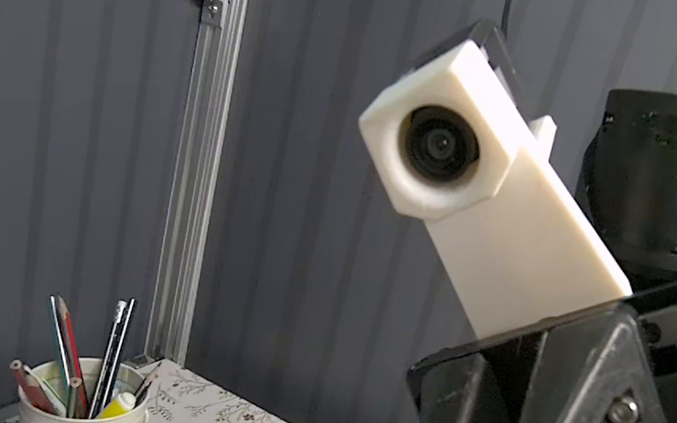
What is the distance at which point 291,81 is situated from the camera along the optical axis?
0.752 m

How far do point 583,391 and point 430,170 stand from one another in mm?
65

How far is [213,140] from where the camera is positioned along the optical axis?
79.4cm

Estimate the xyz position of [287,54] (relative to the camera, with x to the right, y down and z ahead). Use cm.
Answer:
(-5.2, -16.7, 75.2)

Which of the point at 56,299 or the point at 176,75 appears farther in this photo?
the point at 176,75

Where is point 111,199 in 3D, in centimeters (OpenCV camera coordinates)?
(-24.9, -0.3, 72.5)

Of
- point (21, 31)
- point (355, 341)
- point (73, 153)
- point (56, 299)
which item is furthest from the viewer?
point (355, 341)

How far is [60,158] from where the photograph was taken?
65.5 centimetres

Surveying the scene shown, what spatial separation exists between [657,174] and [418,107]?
0.115 metres

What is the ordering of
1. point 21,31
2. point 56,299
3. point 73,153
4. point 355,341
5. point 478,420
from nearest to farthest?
point 478,420 → point 56,299 → point 21,31 → point 73,153 → point 355,341

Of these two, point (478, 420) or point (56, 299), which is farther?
point (56, 299)

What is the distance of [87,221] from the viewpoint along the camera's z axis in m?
0.704

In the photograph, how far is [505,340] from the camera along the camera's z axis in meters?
0.157

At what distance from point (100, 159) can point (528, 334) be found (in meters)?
0.626

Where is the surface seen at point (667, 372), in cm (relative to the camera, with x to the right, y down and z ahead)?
(9.2, 4.1, 14.3)

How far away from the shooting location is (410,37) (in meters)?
0.682

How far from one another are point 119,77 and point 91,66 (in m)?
0.034

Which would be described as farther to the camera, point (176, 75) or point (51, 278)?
point (176, 75)

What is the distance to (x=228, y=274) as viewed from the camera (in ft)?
2.674

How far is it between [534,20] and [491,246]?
1.713 feet

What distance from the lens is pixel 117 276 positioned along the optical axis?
30.02 inches

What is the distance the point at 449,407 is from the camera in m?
0.143

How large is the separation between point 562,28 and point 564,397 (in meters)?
0.563
